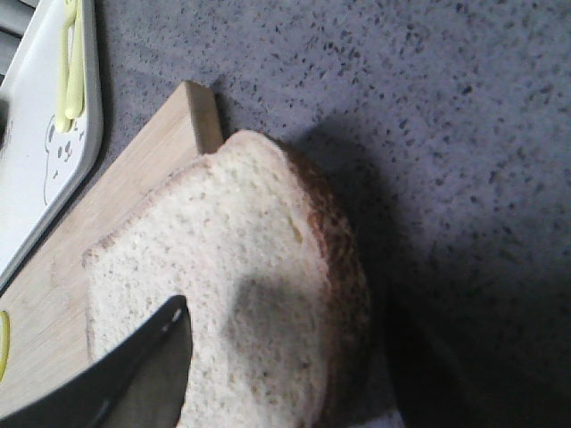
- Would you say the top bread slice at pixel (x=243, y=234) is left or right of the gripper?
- The top bread slice at pixel (x=243, y=234)? left.
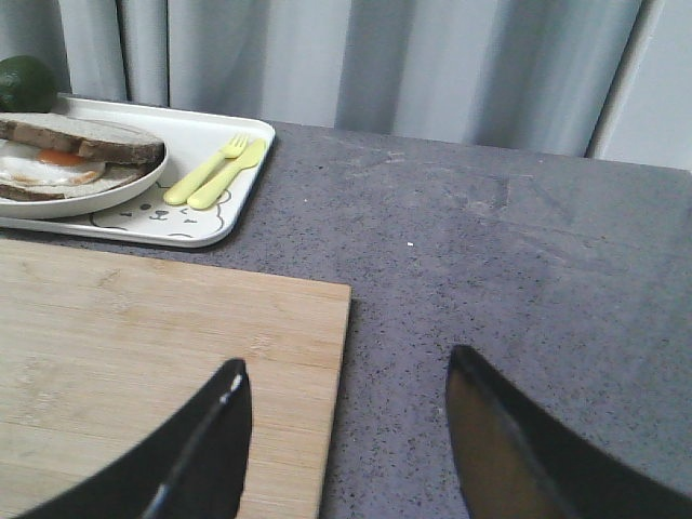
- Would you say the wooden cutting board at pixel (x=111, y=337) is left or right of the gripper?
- The wooden cutting board at pixel (x=111, y=337)? left.
